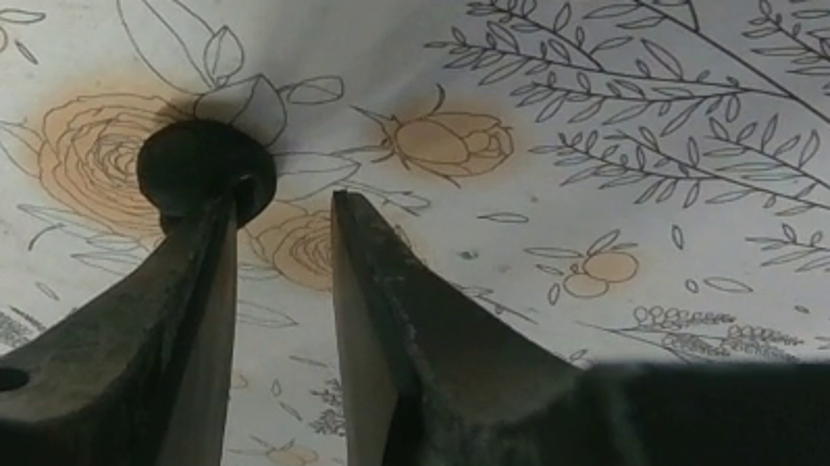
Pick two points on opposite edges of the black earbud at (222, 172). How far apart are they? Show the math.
True size ≈ 2.4 cm
Edges: (138, 179), (275, 168)
Size in pixels = √((275 − 138)² + (179 − 168)²) = 137 px
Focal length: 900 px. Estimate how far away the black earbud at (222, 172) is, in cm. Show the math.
Distance = focal length × true size ÷ size in pixels = 900 × 2.4 ÷ 137 = 15.8 cm
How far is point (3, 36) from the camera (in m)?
0.146
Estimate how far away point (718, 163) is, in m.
0.144
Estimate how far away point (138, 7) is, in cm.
13.8
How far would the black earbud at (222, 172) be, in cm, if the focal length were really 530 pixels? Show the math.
Distance = focal length × true size ÷ size in pixels = 530 × 2.4 ÷ 137 = 9.3 cm
